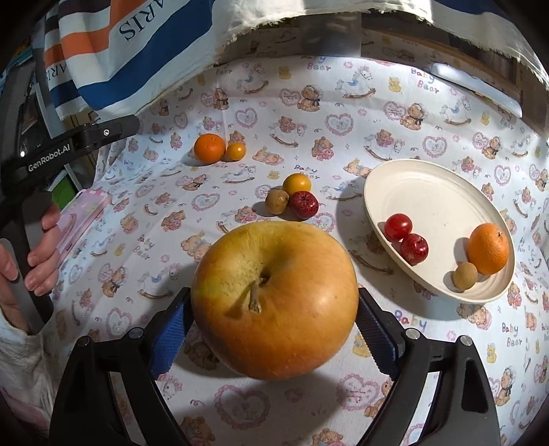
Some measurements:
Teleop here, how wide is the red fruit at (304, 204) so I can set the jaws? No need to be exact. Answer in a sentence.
For the red fruit at (304, 204), the width is 0.03 m.

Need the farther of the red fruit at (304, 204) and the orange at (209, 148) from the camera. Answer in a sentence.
Between the red fruit at (304, 204) and the orange at (209, 148), the more distant from the lens is the orange.

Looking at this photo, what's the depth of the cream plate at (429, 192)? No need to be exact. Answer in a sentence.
The depth of the cream plate at (429, 192) is 0.20 m.

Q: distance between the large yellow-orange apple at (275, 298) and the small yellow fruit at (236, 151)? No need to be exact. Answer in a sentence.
The Euclidean distance from the large yellow-orange apple at (275, 298) to the small yellow fruit at (236, 151) measures 0.26 m.

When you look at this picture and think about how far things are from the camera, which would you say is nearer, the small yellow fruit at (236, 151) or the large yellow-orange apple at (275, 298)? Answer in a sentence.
Of the large yellow-orange apple at (275, 298) and the small yellow fruit at (236, 151), the one nearer the lens is the large yellow-orange apple.

